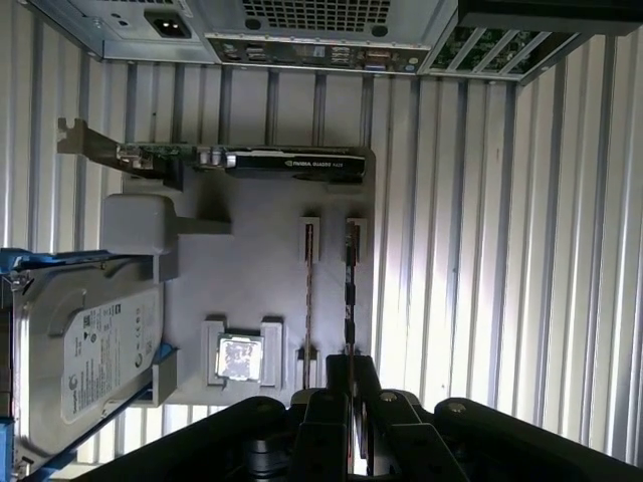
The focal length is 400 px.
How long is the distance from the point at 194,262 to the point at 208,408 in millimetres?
124

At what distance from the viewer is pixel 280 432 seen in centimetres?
10.3

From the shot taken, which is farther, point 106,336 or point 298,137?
point 298,137

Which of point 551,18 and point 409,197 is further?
point 409,197

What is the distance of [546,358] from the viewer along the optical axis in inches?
13.12

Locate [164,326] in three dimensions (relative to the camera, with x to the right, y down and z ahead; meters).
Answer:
(-0.130, 0.067, 0.325)

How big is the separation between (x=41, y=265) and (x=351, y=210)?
21.1 centimetres

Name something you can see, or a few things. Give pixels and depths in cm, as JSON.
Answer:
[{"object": "hard drive", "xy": [85, 351], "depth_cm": 22.3}]

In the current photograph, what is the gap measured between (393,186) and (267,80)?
0.439 feet

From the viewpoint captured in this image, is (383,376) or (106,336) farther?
(383,376)

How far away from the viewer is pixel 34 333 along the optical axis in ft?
0.608

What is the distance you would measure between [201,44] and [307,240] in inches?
6.78

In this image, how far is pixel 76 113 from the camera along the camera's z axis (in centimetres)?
32.4

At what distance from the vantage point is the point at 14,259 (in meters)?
0.175

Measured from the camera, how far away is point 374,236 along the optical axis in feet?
1.068

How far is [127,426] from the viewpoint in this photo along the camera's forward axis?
13.23 inches

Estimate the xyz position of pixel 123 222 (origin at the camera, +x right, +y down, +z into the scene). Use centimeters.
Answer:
(-9.3, -1.1, 18.5)

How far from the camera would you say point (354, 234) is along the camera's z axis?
1.044ft
